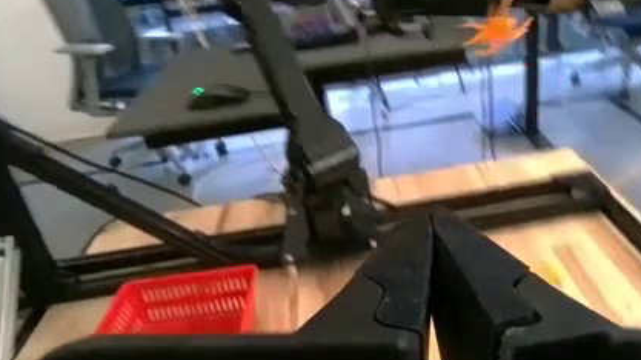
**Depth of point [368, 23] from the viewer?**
The camera is 1119 millimeters from point [368, 23].

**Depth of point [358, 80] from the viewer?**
The camera is 1004 millimeters from point [358, 80].

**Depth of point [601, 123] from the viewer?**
The camera is 2646 millimeters from point [601, 123].

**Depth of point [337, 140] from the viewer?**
The camera is 616 millimeters from point [337, 140].

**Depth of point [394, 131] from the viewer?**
The camera is 2938 millimeters from point [394, 131].

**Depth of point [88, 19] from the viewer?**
The camera is 2650 millimeters from point [88, 19].

